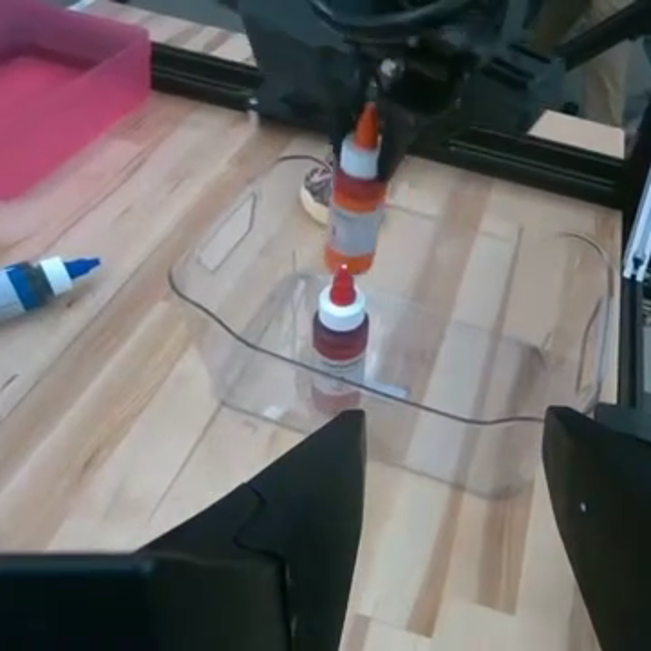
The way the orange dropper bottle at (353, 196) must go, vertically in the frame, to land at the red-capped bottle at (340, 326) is down.
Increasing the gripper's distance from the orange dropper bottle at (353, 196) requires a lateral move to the right.
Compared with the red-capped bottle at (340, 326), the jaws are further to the right in the image.
